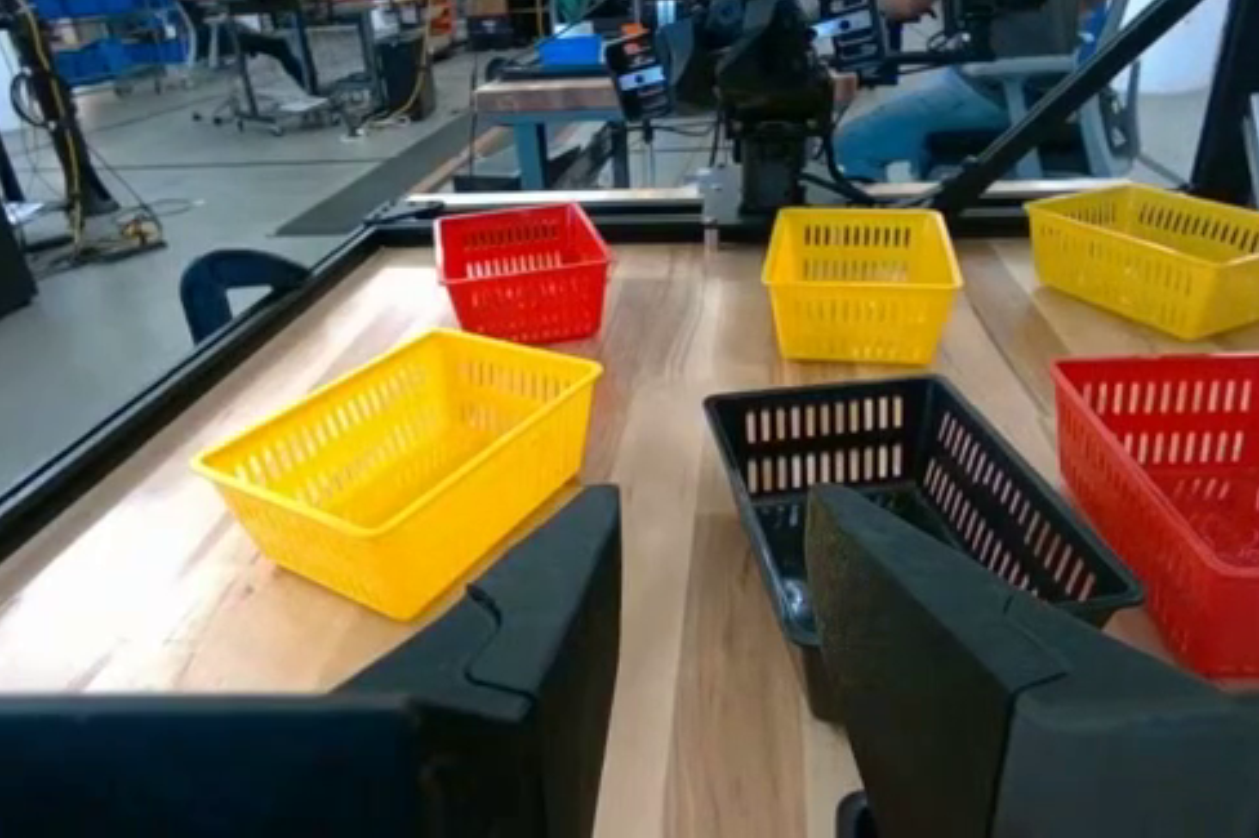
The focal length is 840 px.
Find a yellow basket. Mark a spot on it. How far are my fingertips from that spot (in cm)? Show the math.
Where the fingertips would meet: at (726, 527), depth ≈ 11.0 cm
Yellow basket: at (393, 475), depth ≈ 43.1 cm
Ahead = object depth − fingertip depth = 43.1 − 11.0 = 32.1 cm
Right of the fingertips ≈ -14.2 cm
Down from the fingertips ≈ 2.9 cm
Total distance = √(ahead² + right² + down²) = √(32.1² + (-14.2)² + 2.9²) = 35.2 cm
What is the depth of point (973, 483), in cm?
35.2
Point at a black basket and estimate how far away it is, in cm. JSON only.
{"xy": [881, 437], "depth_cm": 39.4}
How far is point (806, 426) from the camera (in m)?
0.389
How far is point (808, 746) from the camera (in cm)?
27.7
